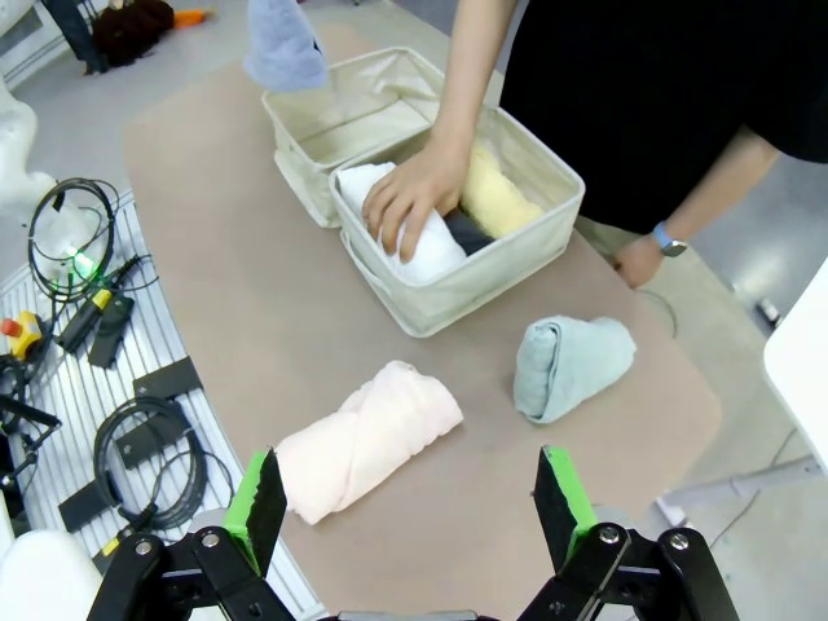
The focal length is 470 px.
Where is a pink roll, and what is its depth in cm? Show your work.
Location: (369, 441)
Edge pixels: (339, 410), (387, 477)
Span in pixels = sqrt((387 - 339)^2 + (477 - 410)^2) = 82 px
Physical span ≈ 9.4 cm
Depth = focal length * physical span / span in pixels = 470 * 9.4 / 82 = 53.9 cm
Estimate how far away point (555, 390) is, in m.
0.483
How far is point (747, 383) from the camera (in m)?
1.516
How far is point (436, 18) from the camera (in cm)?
243.4
